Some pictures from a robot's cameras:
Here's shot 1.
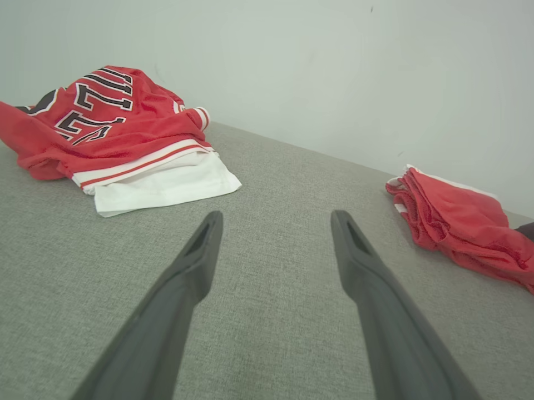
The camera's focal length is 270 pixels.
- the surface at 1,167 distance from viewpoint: 25.9 centimeters
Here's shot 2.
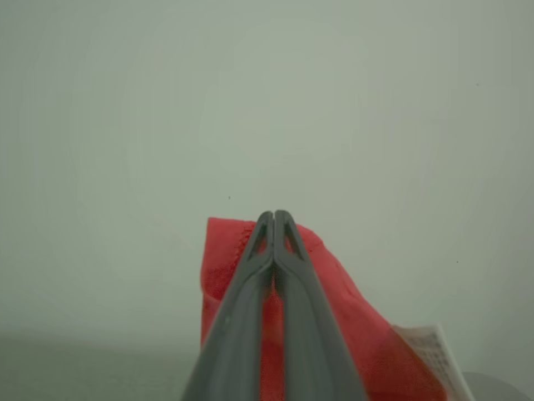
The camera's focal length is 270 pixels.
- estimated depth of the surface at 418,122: 57.7 centimeters
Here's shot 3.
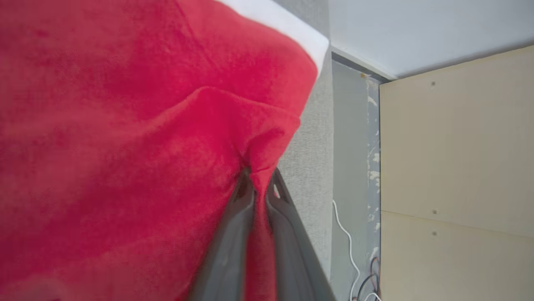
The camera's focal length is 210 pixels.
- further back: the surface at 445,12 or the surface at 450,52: the surface at 450,52
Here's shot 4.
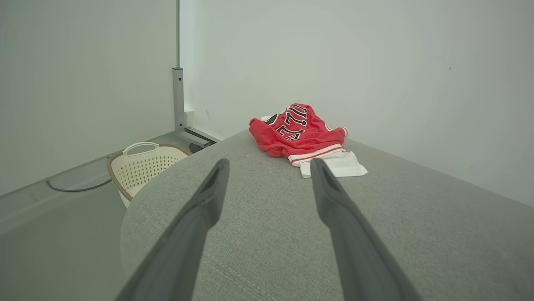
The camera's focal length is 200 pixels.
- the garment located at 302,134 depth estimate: 42.7 centimeters
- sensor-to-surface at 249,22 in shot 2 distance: 50.1 centimeters
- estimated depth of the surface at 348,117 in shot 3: 79.7 centimeters
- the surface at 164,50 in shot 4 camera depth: 81.2 centimeters
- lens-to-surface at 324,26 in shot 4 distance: 65.1 centimeters
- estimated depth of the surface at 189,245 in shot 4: 6.5 centimeters
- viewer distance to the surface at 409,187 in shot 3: 81.9 centimeters
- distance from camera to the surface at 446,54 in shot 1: 52.1 centimeters
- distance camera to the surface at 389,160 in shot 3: 89.0 centimeters
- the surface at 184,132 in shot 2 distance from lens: 50.5 centimeters
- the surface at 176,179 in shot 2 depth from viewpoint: 51.1 centimeters
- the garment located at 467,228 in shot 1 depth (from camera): 26.2 centimeters
